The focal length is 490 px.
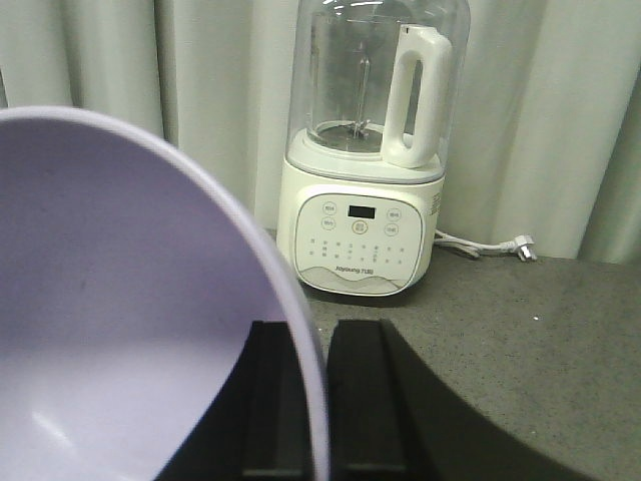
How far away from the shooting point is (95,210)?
5.59 inches

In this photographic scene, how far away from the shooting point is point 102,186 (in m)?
0.134

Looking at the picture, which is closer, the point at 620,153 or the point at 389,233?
the point at 389,233

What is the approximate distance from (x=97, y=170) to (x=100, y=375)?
7.1 centimetres

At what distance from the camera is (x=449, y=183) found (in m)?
0.744

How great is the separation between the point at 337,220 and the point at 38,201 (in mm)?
437

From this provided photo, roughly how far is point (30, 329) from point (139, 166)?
7.6cm

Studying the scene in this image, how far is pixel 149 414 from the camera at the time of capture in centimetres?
15.6

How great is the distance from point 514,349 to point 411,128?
0.915 feet

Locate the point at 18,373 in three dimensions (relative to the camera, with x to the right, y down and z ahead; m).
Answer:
(-0.095, 0.046, 0.157)

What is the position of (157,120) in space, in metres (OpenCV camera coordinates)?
(-0.240, -0.154, 0.733)

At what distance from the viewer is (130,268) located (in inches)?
6.02

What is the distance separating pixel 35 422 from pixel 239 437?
0.372 feet

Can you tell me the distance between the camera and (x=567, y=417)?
0.485 m

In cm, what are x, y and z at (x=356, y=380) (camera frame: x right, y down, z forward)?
(0.7, 2.9, 9.4)

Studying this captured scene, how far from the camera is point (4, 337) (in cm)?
15.5

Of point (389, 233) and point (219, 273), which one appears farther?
point (389, 233)

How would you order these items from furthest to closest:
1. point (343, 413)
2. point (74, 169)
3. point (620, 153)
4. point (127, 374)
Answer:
point (620, 153) > point (127, 374) > point (74, 169) > point (343, 413)

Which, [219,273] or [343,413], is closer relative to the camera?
[343,413]

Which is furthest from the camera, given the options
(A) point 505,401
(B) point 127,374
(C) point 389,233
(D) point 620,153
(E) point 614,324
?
(D) point 620,153

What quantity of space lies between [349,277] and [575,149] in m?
0.381

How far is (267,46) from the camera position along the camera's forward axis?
0.676m

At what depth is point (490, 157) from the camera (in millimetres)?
726
